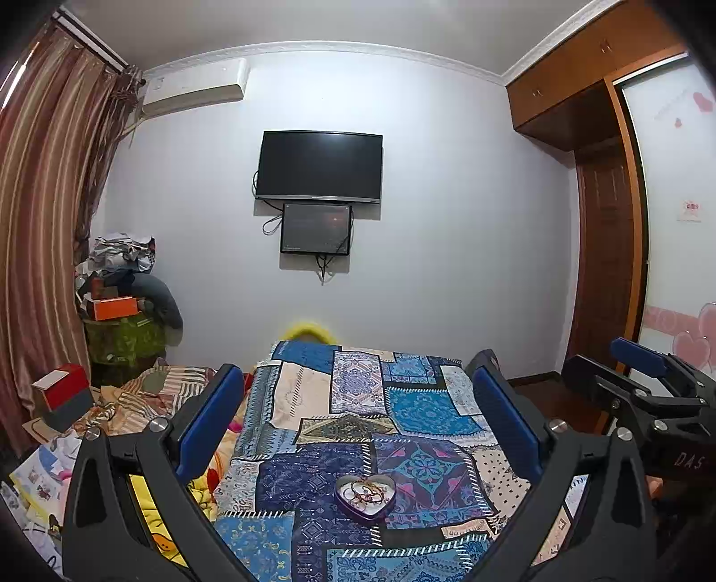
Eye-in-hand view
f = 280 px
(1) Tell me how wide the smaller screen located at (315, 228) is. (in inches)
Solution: 15.2 in
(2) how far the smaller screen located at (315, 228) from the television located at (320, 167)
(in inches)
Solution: 14.5 in
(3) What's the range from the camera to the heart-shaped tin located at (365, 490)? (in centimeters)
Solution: 35.9 cm
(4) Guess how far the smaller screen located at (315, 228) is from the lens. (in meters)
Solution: 1.504 m
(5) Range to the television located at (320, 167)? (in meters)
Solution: 1.466 m
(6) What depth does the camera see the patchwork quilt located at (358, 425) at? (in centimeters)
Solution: 59.5 cm
